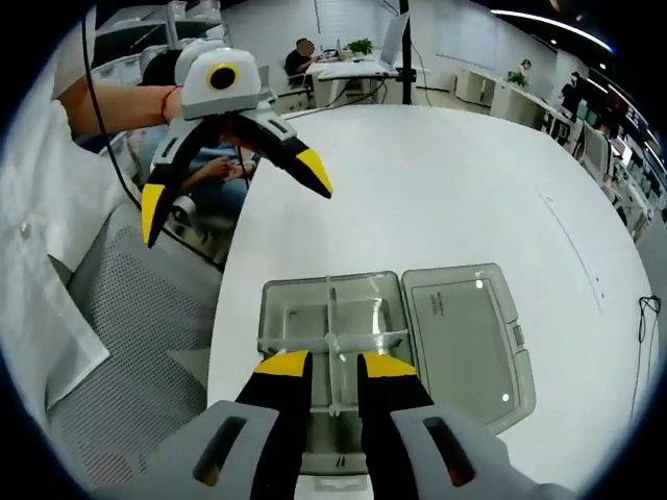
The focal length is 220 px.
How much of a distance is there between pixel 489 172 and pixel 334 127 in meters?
0.368

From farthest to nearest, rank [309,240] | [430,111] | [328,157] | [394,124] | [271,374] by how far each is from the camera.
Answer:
[430,111] → [394,124] → [328,157] → [309,240] → [271,374]

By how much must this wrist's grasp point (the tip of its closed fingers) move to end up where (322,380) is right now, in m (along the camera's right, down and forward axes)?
(-0.014, 0.051, 0.048)

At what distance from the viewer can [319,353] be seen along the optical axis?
7.41 inches

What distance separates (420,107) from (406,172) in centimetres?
43.6

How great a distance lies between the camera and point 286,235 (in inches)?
10.99

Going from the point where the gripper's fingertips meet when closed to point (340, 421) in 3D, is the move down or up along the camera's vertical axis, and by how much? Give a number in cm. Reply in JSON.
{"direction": "down", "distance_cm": 8.1}

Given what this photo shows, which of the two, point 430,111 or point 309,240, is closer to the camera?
point 309,240

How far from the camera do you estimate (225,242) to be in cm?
115.0

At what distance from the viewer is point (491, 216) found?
0.871ft

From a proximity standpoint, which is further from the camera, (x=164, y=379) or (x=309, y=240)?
(x=309, y=240)

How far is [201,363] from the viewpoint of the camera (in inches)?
7.75

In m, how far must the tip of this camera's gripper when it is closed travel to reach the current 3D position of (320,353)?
0.071

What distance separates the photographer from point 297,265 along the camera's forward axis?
0.250m

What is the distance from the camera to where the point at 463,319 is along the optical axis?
16.7 cm

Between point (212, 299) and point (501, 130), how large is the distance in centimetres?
86.4

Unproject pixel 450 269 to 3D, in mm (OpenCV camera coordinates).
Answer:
(110, 14, 187)

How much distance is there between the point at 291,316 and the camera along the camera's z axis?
21.3 centimetres

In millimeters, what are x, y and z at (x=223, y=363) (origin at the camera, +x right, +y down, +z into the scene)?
(-114, 112, 188)

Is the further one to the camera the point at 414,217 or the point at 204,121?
the point at 414,217

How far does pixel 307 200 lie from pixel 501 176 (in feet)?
1.244

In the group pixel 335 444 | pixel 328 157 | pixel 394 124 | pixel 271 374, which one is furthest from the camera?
pixel 394 124

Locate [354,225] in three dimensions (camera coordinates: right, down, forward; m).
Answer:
(0.027, -0.037, 0.277)

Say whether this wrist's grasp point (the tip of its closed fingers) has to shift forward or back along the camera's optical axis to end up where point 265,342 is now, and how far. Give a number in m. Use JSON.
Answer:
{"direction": "forward", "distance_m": 0.026}

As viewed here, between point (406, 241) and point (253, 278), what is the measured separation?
0.615 ft

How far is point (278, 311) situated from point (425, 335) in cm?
13.4

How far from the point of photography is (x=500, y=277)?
0.581ft
